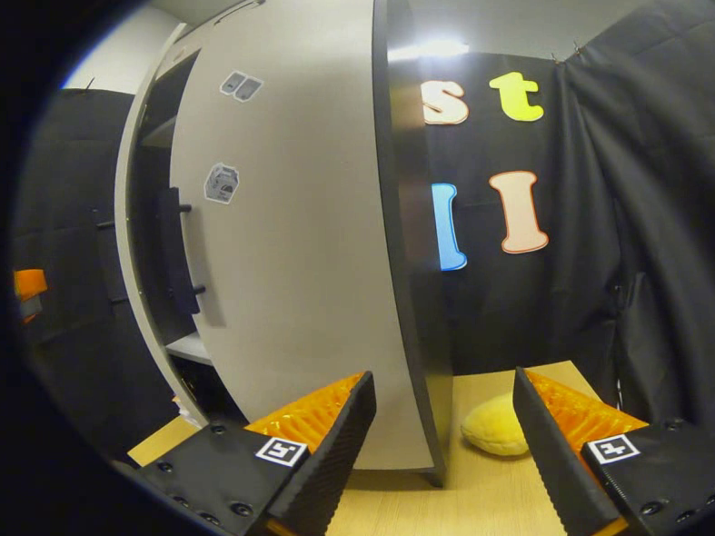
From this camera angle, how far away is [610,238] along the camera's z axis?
2.172 feet

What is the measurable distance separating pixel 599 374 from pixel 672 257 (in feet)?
1.78

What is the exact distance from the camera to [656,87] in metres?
0.30

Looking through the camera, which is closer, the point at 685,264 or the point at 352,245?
the point at 352,245

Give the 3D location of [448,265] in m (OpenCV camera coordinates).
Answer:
(0.265, -0.007, 0.821)

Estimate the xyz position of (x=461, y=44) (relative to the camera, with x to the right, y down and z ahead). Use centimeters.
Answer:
(34.1, -109.1, 83.2)

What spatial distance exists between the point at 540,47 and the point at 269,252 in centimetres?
151.6

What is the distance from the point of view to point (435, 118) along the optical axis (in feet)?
2.69

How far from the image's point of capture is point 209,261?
0.959 feet

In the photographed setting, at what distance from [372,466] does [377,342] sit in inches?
10.15

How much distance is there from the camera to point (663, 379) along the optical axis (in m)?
0.40

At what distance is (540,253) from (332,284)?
2.716 feet

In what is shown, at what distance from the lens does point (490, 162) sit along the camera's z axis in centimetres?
82.1

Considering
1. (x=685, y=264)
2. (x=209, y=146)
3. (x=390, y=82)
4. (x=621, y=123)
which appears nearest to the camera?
(x=390, y=82)

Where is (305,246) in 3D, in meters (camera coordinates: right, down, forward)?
(-0.048, -0.021, 0.262)

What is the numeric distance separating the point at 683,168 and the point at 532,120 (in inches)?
23.98

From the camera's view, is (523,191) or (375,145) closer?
(375,145)

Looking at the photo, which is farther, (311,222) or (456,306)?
(456,306)

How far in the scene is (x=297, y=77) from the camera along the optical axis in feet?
0.75

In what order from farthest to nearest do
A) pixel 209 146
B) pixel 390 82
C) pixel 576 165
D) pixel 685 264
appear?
pixel 576 165 → pixel 685 264 → pixel 209 146 → pixel 390 82

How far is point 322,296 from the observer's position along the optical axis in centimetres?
26.8

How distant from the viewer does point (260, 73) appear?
9.28 inches

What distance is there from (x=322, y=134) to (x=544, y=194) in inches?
34.42
